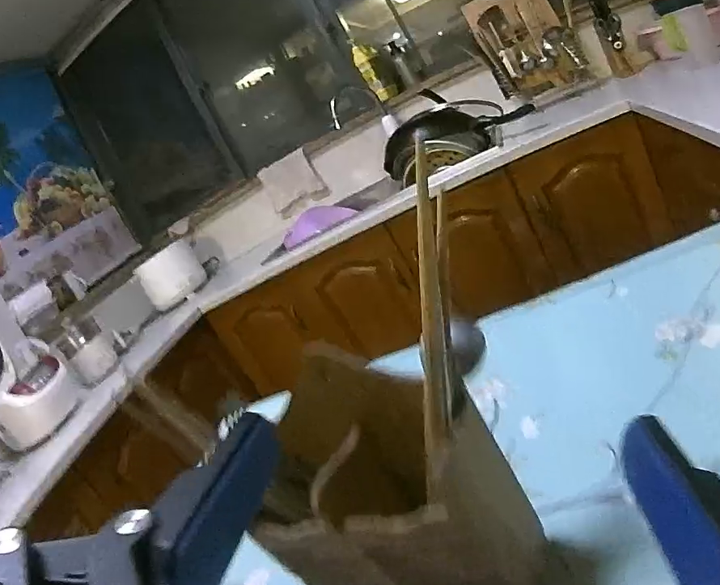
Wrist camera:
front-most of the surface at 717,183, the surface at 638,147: The surface at 717,183.
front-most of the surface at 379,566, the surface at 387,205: The surface at 379,566.
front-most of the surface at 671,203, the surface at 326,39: The surface at 671,203.
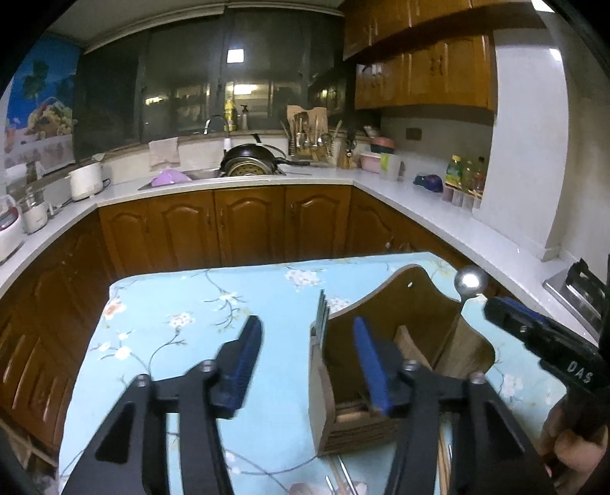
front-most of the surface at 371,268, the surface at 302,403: The surface at 302,403.
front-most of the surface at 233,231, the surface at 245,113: The surface at 233,231.
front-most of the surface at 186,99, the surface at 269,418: The surface at 269,418.
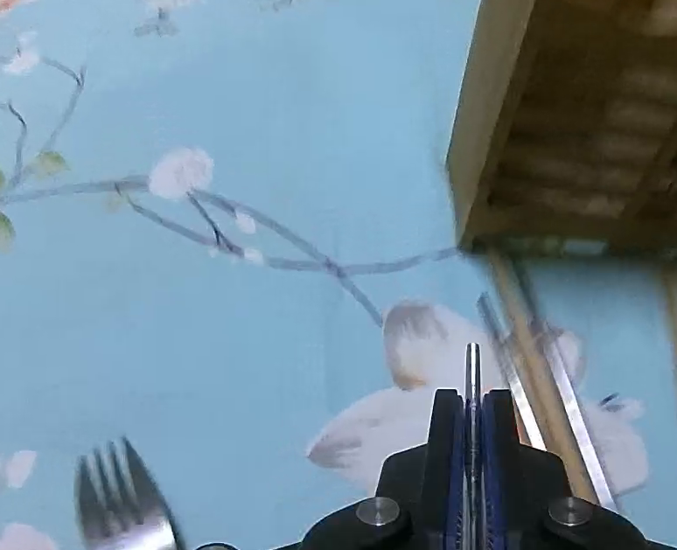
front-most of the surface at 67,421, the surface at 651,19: The surface at 651,19.
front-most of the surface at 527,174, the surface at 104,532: The surface at 104,532.
